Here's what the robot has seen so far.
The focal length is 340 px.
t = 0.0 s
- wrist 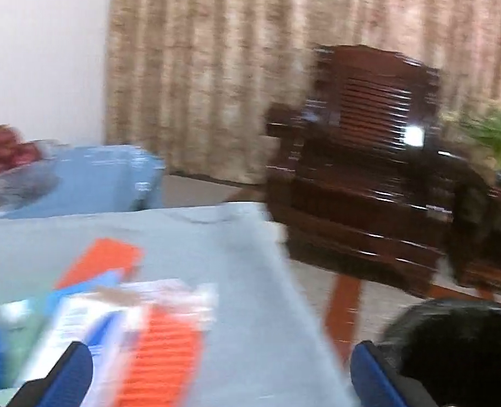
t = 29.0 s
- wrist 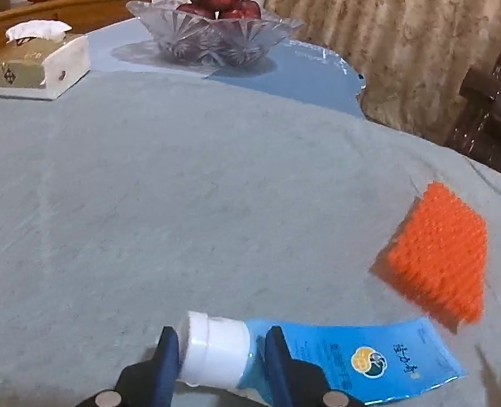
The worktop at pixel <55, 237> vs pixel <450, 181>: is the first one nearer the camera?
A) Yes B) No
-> A
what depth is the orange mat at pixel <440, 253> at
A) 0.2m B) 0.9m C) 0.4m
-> A
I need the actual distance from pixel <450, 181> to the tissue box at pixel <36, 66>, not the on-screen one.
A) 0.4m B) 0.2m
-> A
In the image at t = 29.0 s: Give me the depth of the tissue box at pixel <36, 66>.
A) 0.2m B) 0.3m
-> B
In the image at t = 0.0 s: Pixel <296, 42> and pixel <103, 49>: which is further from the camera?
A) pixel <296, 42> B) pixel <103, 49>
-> B
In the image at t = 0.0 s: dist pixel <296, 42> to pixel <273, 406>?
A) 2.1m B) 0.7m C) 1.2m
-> A
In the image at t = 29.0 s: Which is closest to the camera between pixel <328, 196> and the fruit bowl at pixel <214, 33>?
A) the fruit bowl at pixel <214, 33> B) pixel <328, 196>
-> B
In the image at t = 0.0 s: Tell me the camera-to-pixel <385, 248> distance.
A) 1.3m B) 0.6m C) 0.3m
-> A
